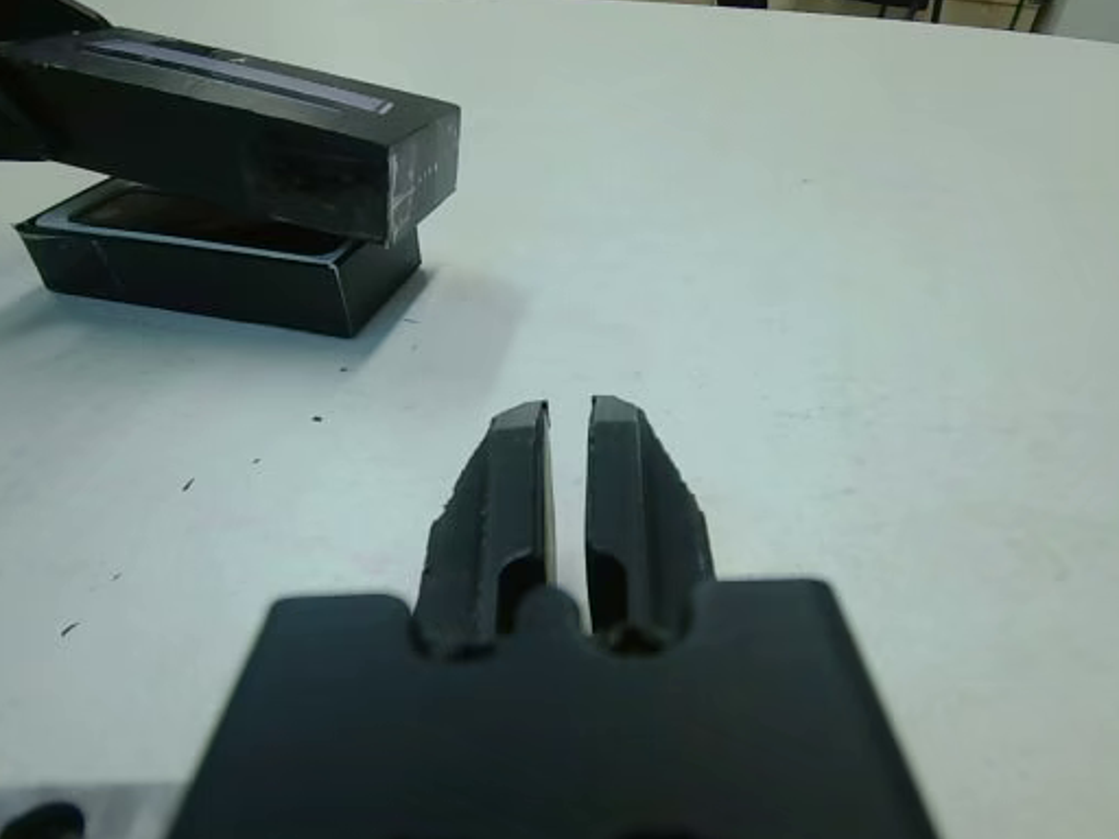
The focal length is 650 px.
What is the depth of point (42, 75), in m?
0.163
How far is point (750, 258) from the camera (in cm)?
22.8
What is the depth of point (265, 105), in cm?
16.3
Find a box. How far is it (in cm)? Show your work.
Location: (219, 265)
Edges: (19, 225), (401, 286)
Size in pixels = √((401 - 19)² + (286 - 225)²) = 387 px
Physical size ≈ 11.2 cm
Distance = focal length × physical size / size in pixels = 650 × 11.2 / 387 = 18.8 cm
